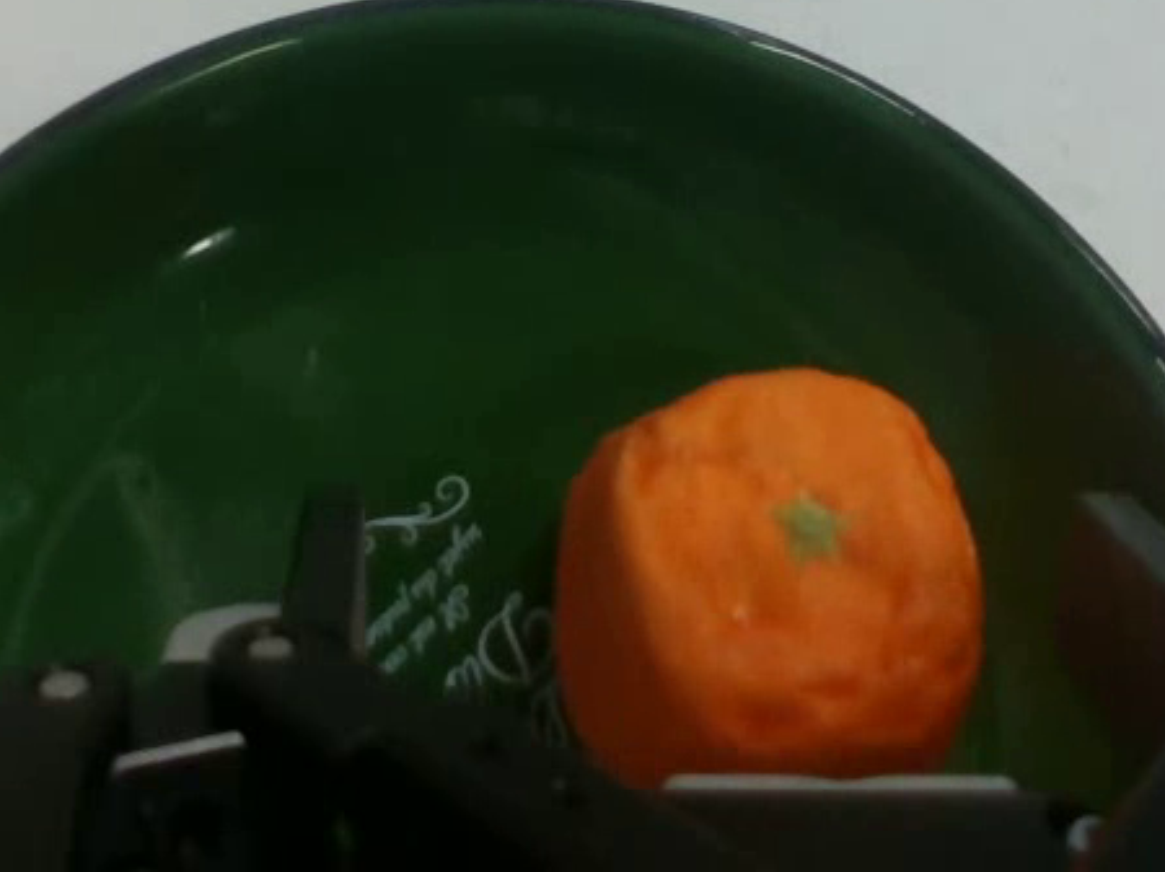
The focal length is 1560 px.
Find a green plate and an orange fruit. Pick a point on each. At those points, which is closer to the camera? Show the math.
Green plate: at (392, 249), depth ~ 26.9 cm
Orange fruit: at (772, 586), depth ~ 20.1 cm
Comparison: 20.1 < 26.9
Answer: orange fruit
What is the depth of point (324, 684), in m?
0.122
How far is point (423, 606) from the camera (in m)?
0.247
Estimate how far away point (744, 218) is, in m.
0.262
